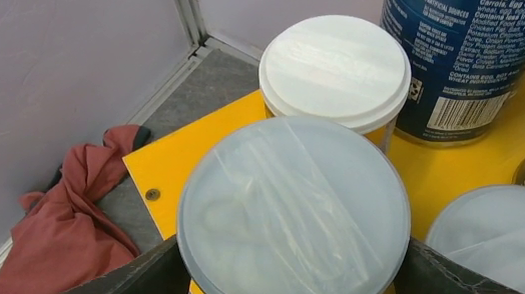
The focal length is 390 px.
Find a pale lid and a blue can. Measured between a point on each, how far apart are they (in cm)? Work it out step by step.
Pale lid: pixel (334, 67), depth: about 16.6 cm
Blue can: pixel (472, 22), depth: about 15.7 cm
Gap across the image: about 5.7 cm
Depth gap = 16.6 - 15.7 = 0.9 cm
Total distance = sqrt(gap across the image^2 + depth gap^2) = sqrt(5.7^2 + 0.9^2) = 5.8 cm
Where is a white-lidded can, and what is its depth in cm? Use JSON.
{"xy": [521, 237], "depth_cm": 13.2}
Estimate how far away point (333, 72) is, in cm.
16.5
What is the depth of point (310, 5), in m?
0.603
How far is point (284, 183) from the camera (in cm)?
12.7
